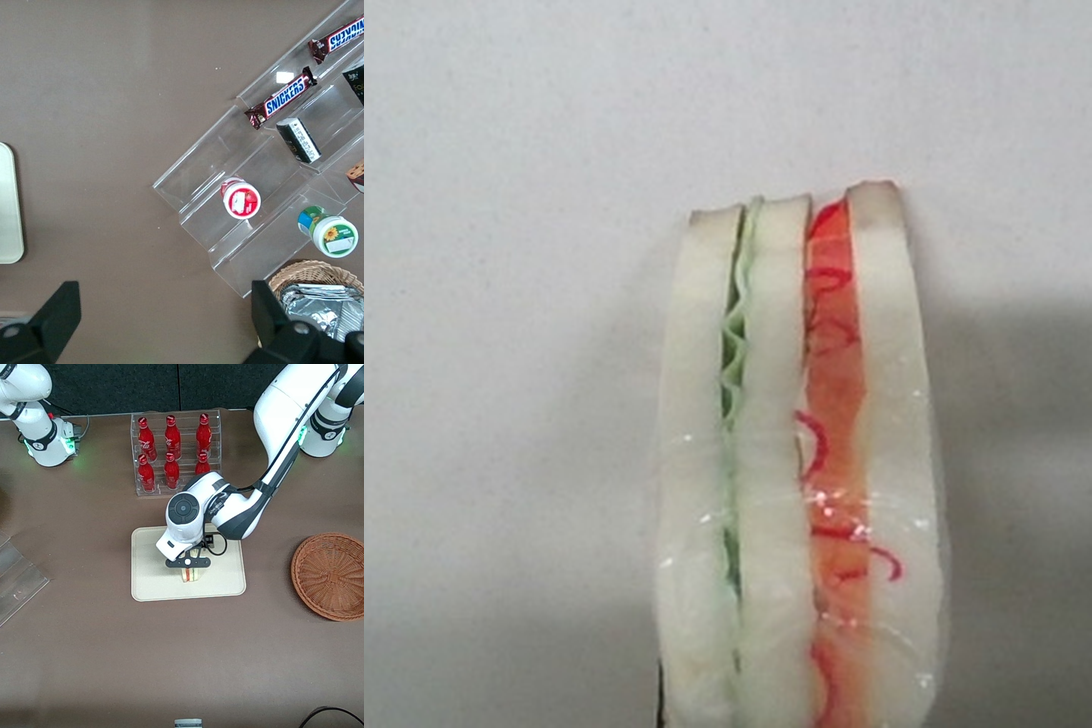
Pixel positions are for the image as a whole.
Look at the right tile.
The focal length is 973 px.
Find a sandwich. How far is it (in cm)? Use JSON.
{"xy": [805, 606], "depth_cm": 16.0}
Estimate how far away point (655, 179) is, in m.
0.211
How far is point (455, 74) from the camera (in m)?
0.206
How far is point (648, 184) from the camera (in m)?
0.212
